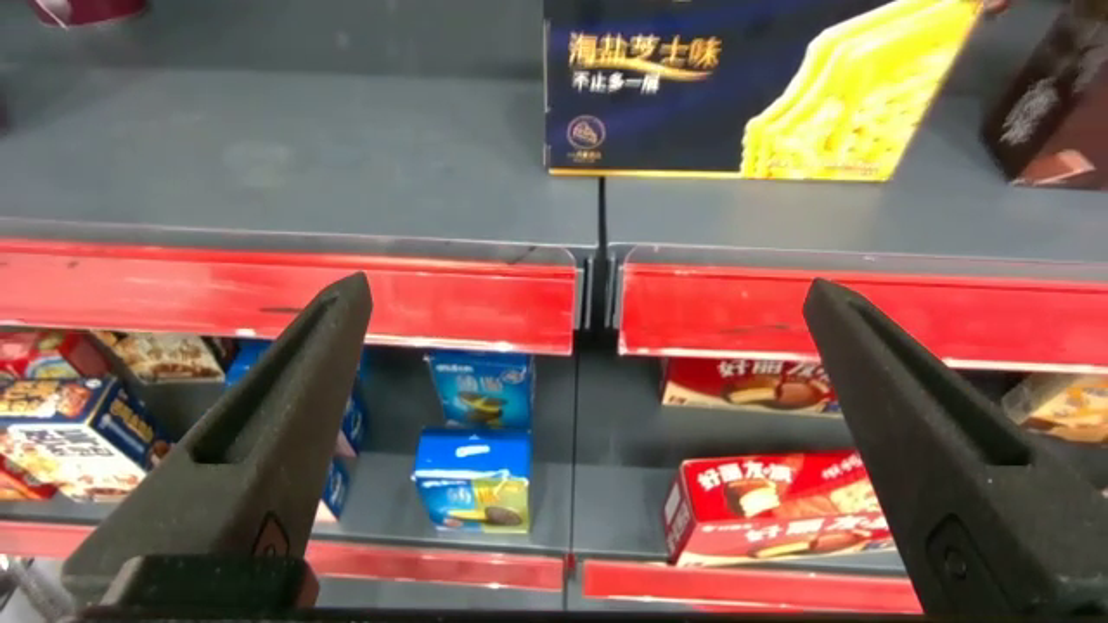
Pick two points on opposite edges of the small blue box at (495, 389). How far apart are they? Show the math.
Actual span ≈ 9.5 cm
Endpoints: (437, 388), (532, 391)
Apparent span = √((532 − 437)² + (391 − 388)²) = 95 px
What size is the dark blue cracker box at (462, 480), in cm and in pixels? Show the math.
Actual span ≈ 9.5 cm
Endpoints: (414, 479), (528, 482)
Apparent span = √((528 − 414)² + (482 − 479)²) = 114 px
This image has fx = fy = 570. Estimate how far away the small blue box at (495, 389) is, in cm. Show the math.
Distance = focal length × actual span / apparent span = 570 × 9.5 / 95 = 57.0 cm
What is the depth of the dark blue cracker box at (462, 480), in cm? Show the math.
Distance = focal length × actual span / apparent span = 570 × 9.5 / 114 = 47.5 cm
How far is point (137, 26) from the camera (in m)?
0.37
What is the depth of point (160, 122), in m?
0.30
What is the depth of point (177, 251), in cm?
24.7
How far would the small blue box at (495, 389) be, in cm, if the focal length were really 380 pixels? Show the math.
Distance = focal length × actual span / apparent span = 380 × 9.5 / 95 = 38.0 cm
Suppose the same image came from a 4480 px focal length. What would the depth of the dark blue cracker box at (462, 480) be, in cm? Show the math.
Distance = focal length × actual span / apparent span = 4480 × 9.5 / 114 = 373.3 cm
